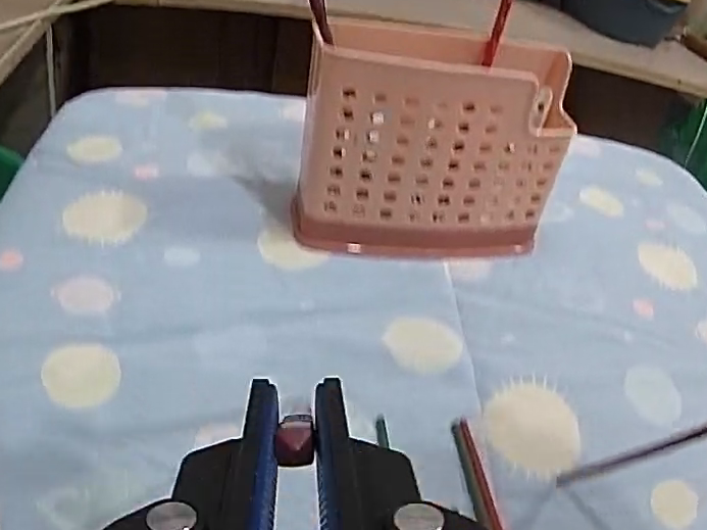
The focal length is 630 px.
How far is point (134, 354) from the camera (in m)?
0.34
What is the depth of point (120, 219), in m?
0.44
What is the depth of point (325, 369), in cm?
35.4
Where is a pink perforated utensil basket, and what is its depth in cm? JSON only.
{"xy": [433, 153], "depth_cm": 39.3}
